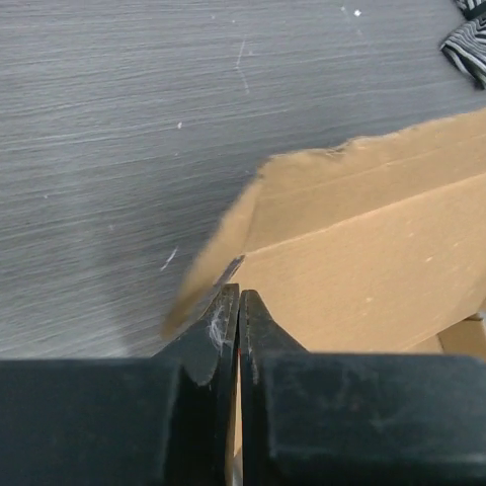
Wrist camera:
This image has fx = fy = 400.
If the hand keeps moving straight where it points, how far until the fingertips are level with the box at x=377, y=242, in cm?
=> 5.3
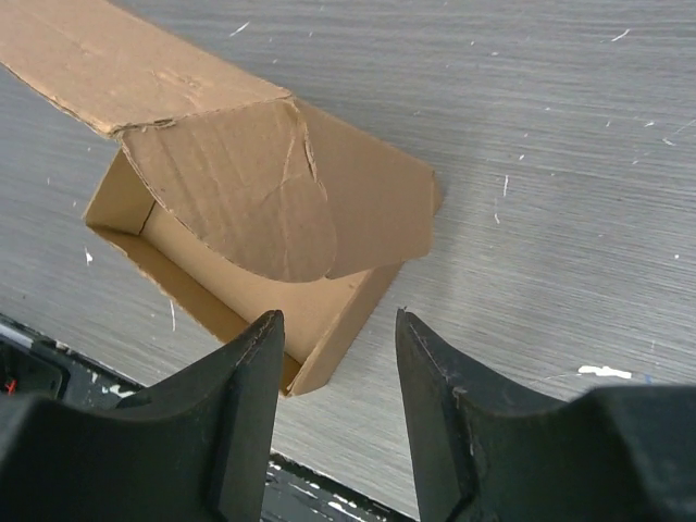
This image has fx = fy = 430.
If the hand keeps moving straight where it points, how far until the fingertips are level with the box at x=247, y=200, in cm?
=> 1.7
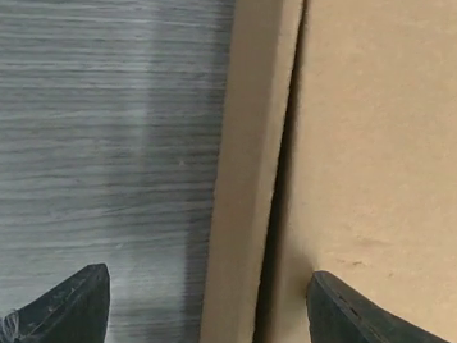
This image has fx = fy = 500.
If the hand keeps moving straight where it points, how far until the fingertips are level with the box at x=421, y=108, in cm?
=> 4.2
